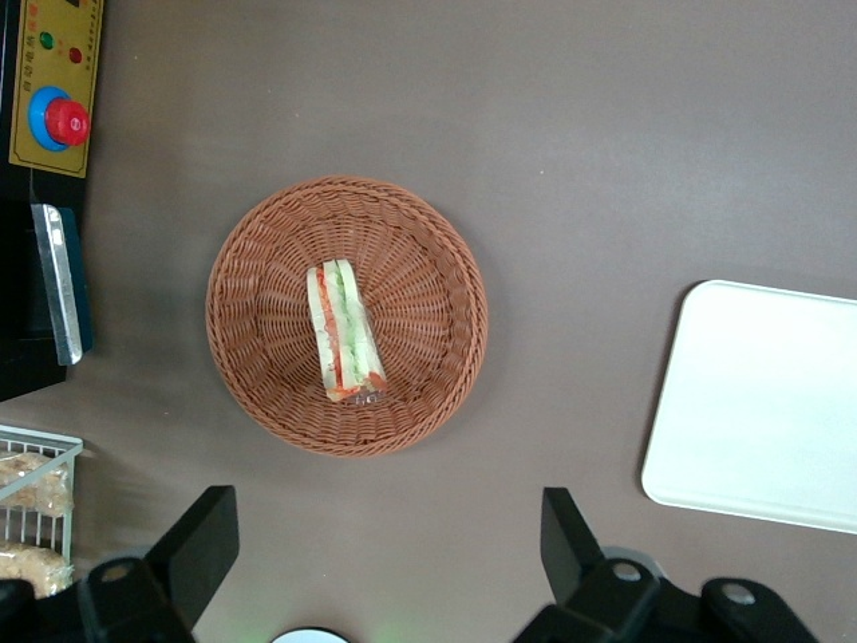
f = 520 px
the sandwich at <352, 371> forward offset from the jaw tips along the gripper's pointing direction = 0.318 m.
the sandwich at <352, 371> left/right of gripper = Left.
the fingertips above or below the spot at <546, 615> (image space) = Above.
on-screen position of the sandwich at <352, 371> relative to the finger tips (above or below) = Above.
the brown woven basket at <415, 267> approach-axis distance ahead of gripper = 0.412 m.
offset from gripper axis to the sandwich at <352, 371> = 0.060 m to the left / 0.041 m down.
